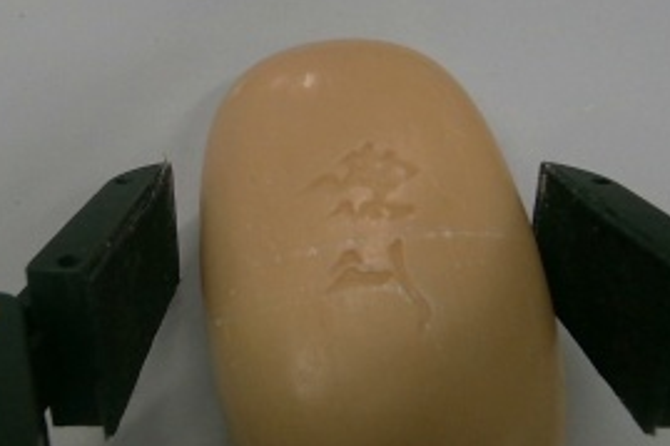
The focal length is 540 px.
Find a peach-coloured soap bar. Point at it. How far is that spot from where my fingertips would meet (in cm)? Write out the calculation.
Where the fingertips would meet: pixel (342, 203), depth ≈ 11.4 cm
Peach-coloured soap bar: pixel (382, 327), depth ≈ 7.4 cm
Ahead = object depth − fingertip depth = 7.4 − 11.4 = -4.0 cm
Right of the fingertips ≈ 0.2 cm
Down from the fingertips ≈ 1.4 cm
Total distance = √(ahead² + right² + down²) = √((-4.0)² + 0.2² + 1.4²) = 4.2 cm
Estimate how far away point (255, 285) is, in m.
0.09
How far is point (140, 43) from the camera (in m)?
0.14
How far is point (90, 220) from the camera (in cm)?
7.4
